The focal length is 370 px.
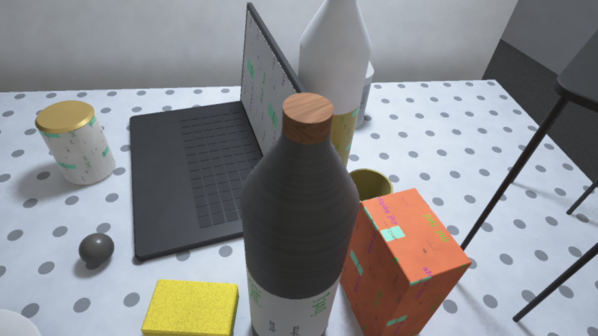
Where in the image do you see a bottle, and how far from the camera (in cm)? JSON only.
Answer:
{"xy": [297, 228], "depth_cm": 23.4}

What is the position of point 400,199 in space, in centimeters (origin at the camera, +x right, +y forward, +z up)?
(10.1, 36.3, -3.2)

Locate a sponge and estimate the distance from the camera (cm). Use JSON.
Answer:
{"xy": [191, 312], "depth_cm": 40.5}

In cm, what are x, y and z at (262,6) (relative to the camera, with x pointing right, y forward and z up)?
(-7.4, 73.1, 32.2)

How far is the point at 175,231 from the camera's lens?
1.643ft

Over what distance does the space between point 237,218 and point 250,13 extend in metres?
0.326

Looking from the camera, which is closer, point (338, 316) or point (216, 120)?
point (338, 316)

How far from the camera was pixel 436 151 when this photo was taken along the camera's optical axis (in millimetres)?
669

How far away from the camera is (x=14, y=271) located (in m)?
0.461

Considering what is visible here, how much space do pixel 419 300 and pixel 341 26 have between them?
295 mm

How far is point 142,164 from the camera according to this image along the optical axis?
1.926ft

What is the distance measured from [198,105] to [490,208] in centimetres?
55.1

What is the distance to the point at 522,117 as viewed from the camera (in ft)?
2.503

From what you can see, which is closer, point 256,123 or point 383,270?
point 383,270

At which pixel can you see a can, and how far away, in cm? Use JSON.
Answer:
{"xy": [76, 141], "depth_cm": 50.7}

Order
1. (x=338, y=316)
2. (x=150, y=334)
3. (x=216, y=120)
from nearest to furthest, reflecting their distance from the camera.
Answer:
1. (x=150, y=334)
2. (x=338, y=316)
3. (x=216, y=120)

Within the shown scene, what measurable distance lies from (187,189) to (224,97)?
26.3 cm

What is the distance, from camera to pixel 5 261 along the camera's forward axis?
469 millimetres

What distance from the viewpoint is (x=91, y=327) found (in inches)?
16.48

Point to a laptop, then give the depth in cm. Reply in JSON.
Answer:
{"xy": [207, 154], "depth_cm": 61.1}

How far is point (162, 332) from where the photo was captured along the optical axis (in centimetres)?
39.0
